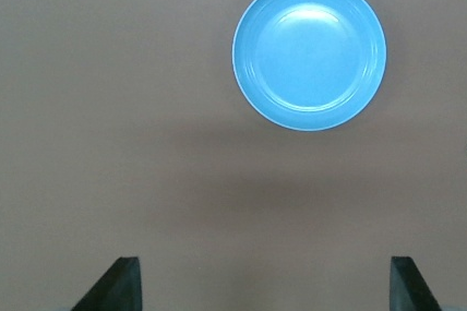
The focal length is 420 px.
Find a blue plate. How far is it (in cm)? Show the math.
Location: (309, 55)
Opposite edges: (255, 0), (364, 109)
Apparent size = √((364 - 255)² + (109 - 0)²) = 154 px
Physical size ≈ 19.9 cm
Depth = focal length · physical size / apparent size = 420 · 19.9 / 154 = 54.3 cm
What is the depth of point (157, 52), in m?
0.57
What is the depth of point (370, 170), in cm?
59.9
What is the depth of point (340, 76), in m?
0.57
